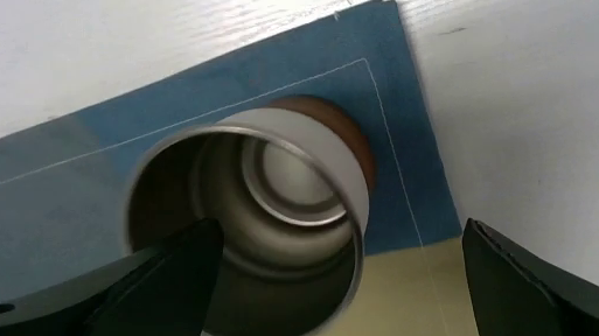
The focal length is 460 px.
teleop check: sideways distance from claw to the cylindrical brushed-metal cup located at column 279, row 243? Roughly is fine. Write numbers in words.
left three centimetres
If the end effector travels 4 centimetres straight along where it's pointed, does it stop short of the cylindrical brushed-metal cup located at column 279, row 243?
no
